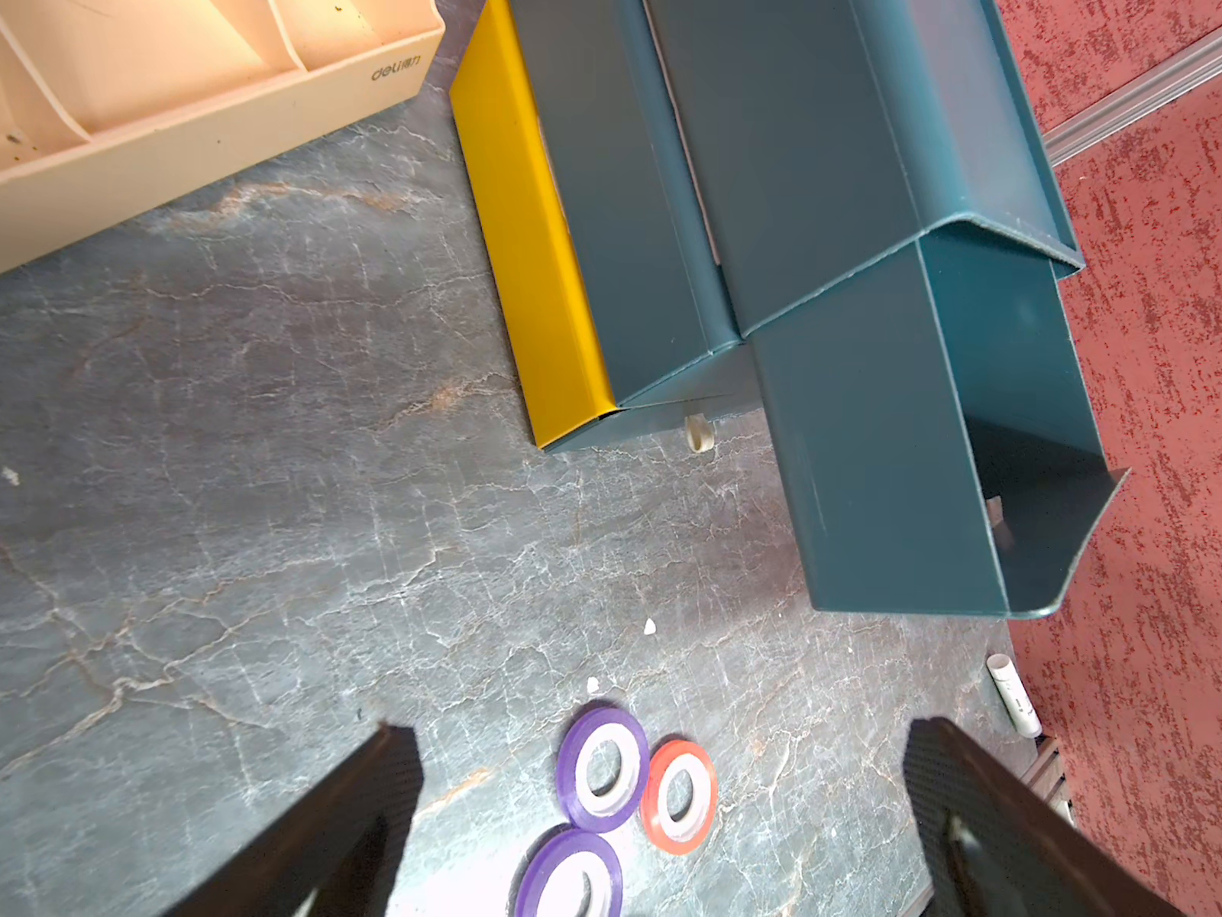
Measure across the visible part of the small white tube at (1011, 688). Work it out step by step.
Physical size ~ 10.4 cm
Edges: (995, 654), (1034, 737)
Size in the image = sqrt((1034 - 995)**2 + (737 - 654)**2) = 92 px
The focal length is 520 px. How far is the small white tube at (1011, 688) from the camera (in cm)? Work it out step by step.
Distance = focal length * physical size / size in the image = 520 * 10.4 / 92 = 58.8 cm
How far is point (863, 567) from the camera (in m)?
0.155
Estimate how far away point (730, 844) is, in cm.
31.4
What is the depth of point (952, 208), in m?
0.126
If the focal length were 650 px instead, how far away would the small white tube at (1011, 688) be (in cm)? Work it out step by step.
Distance = focal length * physical size / size in the image = 650 * 10.4 / 92 = 73.5 cm
